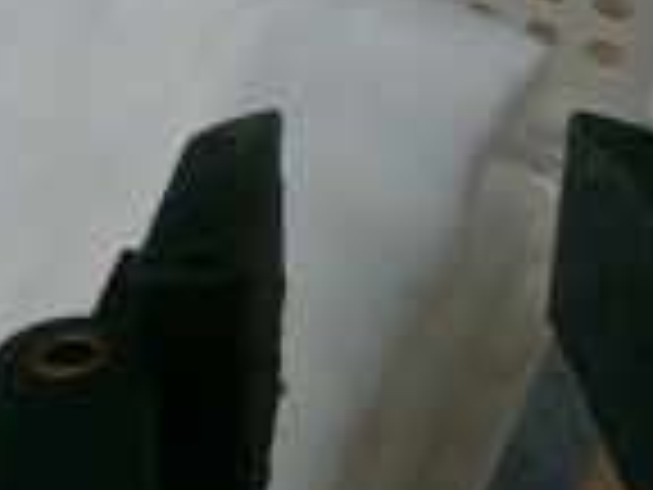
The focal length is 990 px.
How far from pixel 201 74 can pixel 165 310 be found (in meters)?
0.104

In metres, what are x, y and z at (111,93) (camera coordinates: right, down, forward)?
(-0.039, -0.027, 0.176)

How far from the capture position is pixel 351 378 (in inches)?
5.78

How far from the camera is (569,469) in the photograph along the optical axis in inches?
4.97

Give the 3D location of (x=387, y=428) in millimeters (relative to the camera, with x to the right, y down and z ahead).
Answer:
(11, 31, 174)

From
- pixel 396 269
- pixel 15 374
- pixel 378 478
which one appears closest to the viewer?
pixel 15 374

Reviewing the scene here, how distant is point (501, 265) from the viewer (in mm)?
219

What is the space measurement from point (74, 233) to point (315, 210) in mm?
41

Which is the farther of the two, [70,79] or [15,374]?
[70,79]

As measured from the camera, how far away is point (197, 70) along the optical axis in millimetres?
172

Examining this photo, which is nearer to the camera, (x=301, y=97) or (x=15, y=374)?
(x=15, y=374)

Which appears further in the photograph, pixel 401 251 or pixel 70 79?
pixel 70 79

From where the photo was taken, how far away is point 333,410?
14.5 centimetres

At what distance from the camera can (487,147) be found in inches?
6.54

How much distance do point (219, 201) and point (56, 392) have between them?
2.4 centimetres

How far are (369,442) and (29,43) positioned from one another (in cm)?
9.7

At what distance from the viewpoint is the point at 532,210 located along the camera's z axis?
227 mm

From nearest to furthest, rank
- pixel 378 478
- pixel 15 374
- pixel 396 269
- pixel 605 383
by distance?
1. pixel 15 374
2. pixel 605 383
3. pixel 396 269
4. pixel 378 478

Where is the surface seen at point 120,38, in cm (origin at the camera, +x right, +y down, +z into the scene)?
(-3.8, -3.8, 17.8)

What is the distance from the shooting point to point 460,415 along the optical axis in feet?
0.682

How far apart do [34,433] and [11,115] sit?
0.415 ft

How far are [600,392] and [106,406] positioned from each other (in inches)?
1.96

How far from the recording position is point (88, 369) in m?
0.070
